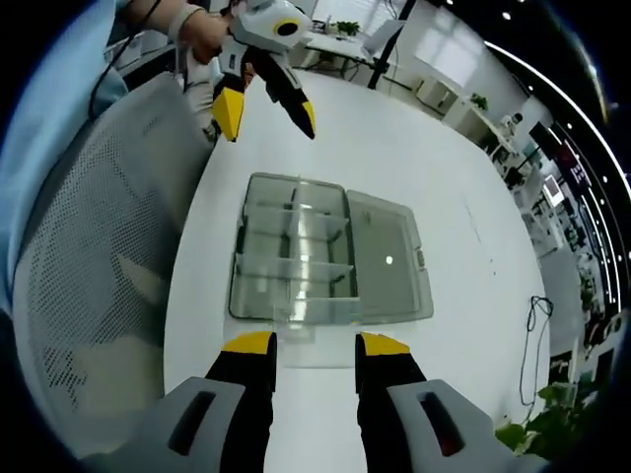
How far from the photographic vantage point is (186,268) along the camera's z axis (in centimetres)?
20.5

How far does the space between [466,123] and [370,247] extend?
12.982 feet

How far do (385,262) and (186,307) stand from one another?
239 millimetres

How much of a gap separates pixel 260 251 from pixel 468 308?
35.8cm

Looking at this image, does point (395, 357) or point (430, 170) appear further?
point (430, 170)

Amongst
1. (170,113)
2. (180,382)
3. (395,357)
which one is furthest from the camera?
(170,113)

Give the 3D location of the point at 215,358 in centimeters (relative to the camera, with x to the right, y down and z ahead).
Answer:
(-10.4, 12.1, 17.2)

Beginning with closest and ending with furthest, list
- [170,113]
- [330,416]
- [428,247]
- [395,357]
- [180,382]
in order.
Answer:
[395,357] < [180,382] < [330,416] < [170,113] < [428,247]

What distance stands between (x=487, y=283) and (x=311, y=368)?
1.312 ft

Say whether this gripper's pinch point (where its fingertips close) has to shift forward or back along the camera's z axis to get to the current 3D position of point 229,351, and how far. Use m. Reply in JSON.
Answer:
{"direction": "back", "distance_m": 0.047}

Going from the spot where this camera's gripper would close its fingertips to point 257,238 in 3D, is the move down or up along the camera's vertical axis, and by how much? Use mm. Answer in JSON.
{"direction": "up", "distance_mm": 64}

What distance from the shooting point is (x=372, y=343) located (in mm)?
91

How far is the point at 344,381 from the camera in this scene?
194 mm

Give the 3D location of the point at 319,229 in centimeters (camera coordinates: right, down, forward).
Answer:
(0.5, -1.5, 25.8)

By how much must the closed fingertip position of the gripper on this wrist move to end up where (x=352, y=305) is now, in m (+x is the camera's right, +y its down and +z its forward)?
(0.031, 0.002, 0.070)

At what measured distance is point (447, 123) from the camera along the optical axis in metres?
2.777

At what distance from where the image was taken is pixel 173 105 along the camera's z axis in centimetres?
19.0

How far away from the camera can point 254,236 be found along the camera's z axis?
245mm

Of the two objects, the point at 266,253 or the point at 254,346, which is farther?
the point at 266,253

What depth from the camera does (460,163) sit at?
0.552m

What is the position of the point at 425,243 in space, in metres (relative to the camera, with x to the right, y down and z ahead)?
(0.184, 0.005, 0.319)

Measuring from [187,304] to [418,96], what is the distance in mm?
5125

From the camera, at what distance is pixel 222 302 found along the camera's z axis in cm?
20.1

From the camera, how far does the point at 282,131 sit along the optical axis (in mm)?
354

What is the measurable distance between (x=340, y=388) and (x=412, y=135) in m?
0.631

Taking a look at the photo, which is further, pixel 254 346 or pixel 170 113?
pixel 170 113

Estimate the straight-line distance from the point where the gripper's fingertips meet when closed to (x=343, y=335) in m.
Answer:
0.109
